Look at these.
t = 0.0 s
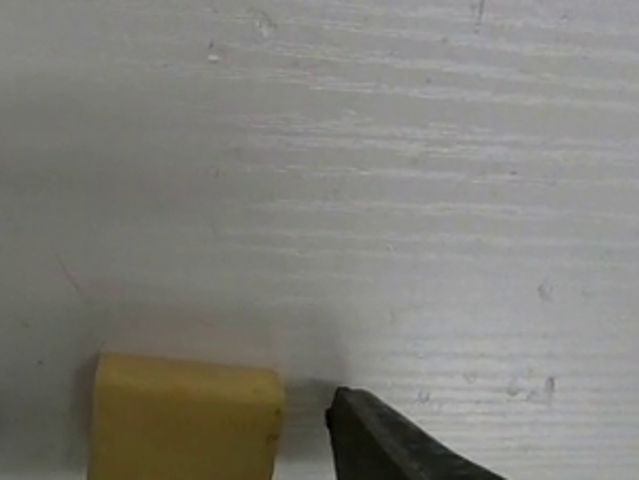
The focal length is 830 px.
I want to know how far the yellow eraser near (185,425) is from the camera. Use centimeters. 13.9
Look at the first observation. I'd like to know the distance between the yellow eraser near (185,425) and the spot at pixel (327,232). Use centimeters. 4.1
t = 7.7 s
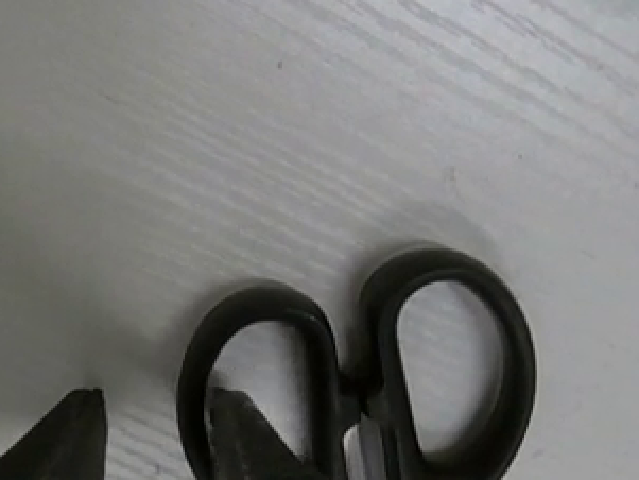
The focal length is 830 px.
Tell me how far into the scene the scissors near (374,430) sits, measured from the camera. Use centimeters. 15.2
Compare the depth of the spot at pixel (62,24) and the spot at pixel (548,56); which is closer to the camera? spot at pixel (62,24)
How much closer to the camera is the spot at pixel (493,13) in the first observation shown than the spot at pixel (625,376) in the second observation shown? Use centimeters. 2.8
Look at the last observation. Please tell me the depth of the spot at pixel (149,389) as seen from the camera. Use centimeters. 14.5
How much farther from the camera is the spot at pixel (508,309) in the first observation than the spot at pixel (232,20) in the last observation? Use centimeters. 2.3
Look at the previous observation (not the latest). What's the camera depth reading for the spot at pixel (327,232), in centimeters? 14.4
